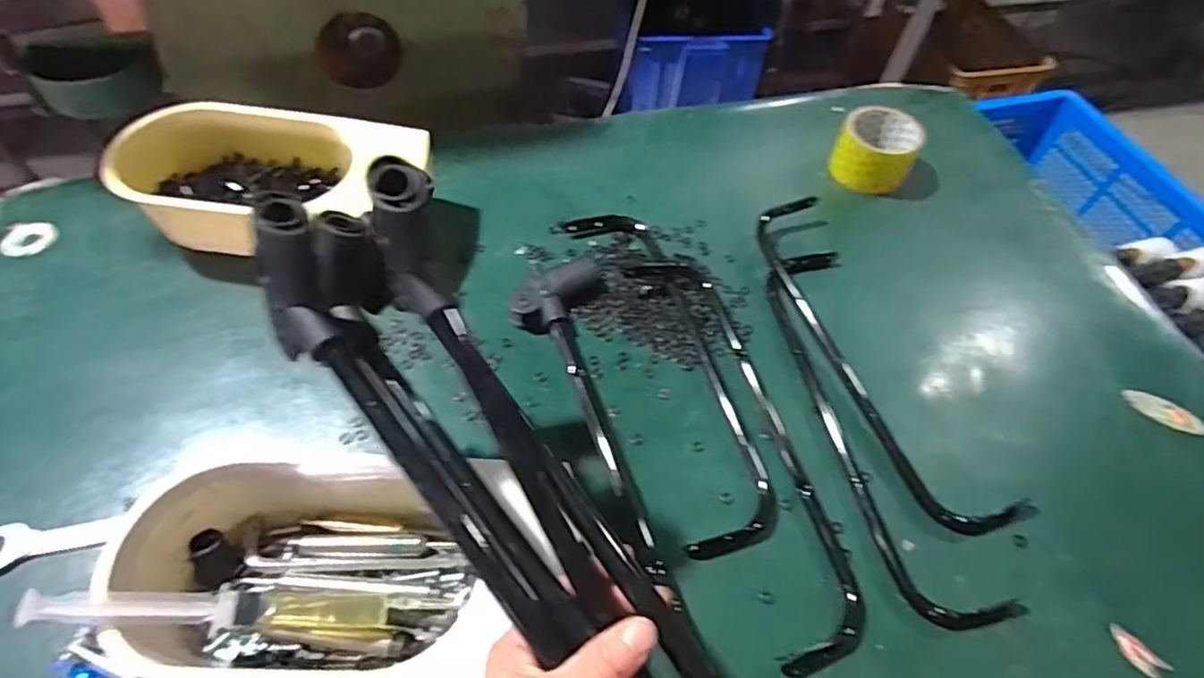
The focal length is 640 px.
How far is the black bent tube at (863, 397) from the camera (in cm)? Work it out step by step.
Endpoints: (766, 209), (995, 531)
Actual size ≈ 37.2 cm
Apparent size = sqrt((995 - 766)^2 + (531 - 209)^2) = 395 px
Distance = focal length * actual size / apparent size = 640 * 37.2 / 395 = 60.3 cm
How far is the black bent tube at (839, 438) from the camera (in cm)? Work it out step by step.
Endpoints: (791, 259), (991, 626)
Actual size ≈ 37.2 cm
Apparent size = sqrt((991 - 791)^2 + (626 - 259)^2) = 418 px
Distance = focal length * actual size / apparent size = 640 * 37.2 / 418 = 57.0 cm
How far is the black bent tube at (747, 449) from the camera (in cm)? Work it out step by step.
Endpoints: (611, 215), (739, 551)
Actual size ≈ 33.4 cm
Apparent size = sqrt((739 - 611)^2 + (551 - 215)^2) = 360 px
Distance = focal length * actual size / apparent size = 640 * 33.4 / 360 = 59.4 cm
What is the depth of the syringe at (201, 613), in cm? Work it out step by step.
Endpoints: (14, 610), (387, 610)
Actual size ≈ 23.2 cm
Apparent size = 387 - 14 = 373 px
Distance = focal length * actual size / apparent size = 640 * 23.2 / 373 = 39.8 cm
